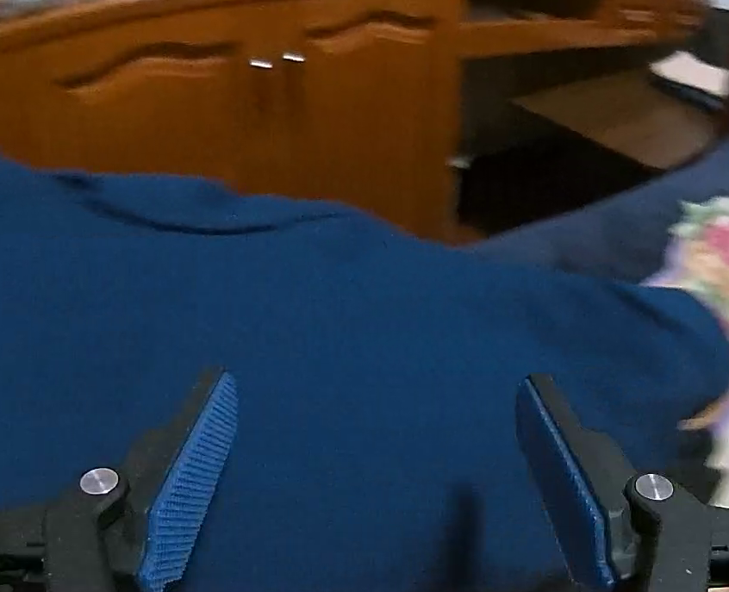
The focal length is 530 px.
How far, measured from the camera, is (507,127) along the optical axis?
4.113 ft

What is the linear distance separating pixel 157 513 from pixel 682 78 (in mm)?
1515

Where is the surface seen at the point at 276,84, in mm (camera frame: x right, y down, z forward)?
(-140, -328, 772)

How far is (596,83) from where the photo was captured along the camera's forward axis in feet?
4.119

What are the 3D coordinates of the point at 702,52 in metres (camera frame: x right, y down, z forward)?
(1.092, -0.754, 1.314)

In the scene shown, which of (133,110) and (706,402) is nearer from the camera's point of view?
(706,402)

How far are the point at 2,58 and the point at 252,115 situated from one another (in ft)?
1.304

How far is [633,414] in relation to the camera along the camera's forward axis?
7.86 inches

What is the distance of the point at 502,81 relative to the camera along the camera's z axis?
3.844ft

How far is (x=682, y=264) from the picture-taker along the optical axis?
51.8 centimetres

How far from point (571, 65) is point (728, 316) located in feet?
3.368

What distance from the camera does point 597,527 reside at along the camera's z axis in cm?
7.1

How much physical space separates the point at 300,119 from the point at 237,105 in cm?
11.8

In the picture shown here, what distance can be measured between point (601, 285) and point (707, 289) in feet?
1.126

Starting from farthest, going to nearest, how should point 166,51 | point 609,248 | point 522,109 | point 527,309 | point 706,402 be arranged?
point 522,109 → point 166,51 → point 609,248 → point 527,309 → point 706,402

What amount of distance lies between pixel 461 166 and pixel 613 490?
4.258 ft

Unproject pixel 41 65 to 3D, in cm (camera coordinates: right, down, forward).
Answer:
(-42.9, -29.0, 55.5)

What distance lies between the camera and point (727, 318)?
17.69 inches

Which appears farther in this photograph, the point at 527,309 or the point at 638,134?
the point at 638,134

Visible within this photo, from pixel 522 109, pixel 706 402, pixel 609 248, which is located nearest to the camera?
pixel 706 402

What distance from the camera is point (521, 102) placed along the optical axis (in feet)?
3.819

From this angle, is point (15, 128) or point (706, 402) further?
point (15, 128)

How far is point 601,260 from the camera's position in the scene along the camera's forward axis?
1.706 feet
